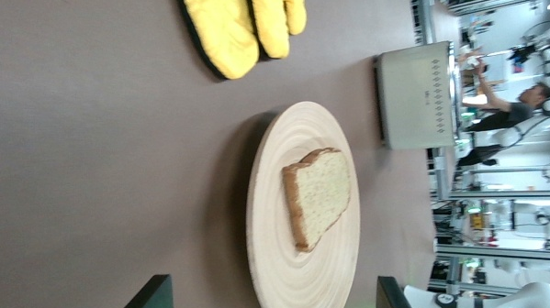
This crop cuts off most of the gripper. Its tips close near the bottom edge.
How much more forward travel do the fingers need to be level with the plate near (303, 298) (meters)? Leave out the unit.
0.275

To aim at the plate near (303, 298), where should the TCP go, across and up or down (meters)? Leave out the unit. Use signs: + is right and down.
0.018, 0.134

